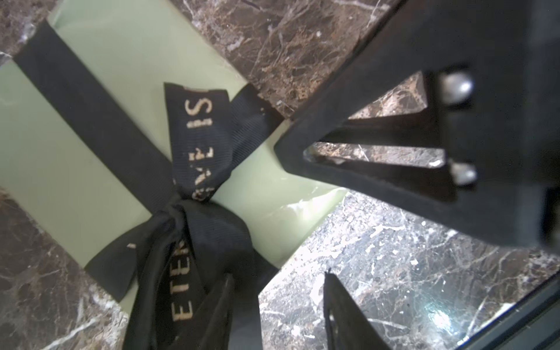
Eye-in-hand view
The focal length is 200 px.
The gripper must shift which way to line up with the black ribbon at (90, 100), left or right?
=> Left.
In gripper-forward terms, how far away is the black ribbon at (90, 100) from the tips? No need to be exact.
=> 0.04 m.
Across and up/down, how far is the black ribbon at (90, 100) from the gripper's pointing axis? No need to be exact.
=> Left by 0.09 m, up by 0.08 m.
